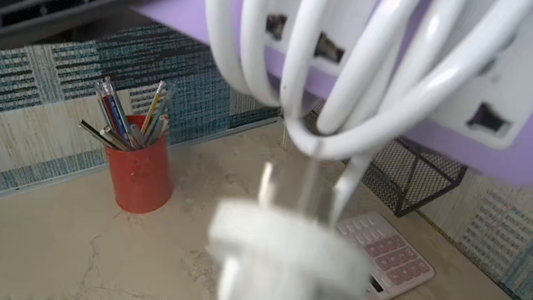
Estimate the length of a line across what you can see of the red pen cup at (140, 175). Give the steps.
True size ≈ 8.4 cm
Edges: (112, 181), (168, 170)
Apparent size = √((168 − 112)² + (181 − 170)²) = 57 px
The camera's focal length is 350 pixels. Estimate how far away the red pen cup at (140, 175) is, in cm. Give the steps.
Distance from the camera = focal length × true size ÷ apparent size = 350 × 8.4 ÷ 57 = 51.6 cm
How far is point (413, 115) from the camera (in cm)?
9.1
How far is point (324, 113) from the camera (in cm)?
10.6
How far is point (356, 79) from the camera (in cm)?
9.5
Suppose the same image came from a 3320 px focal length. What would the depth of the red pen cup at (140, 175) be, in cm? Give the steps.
Distance from the camera = focal length × true size ÷ apparent size = 3320 × 8.4 ÷ 57 = 489.3 cm
